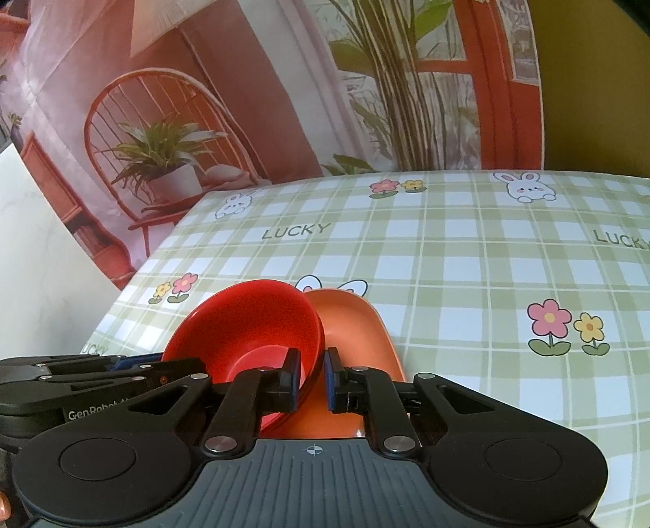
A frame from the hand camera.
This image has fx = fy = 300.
Question: Point to the red bowl, then give the depth in meters. Write "n/a" for anything that's not in the picture.
Answer: [248, 321], 0.217 m

Question: Identify whichever of the spot at pixel [272, 178] and the spot at pixel [163, 256] lies farther from the camera.
Answer: spot at pixel [272, 178]

Question: is the camera less than 0.03 m away from the spot at pixel [223, 467]
Answer: no

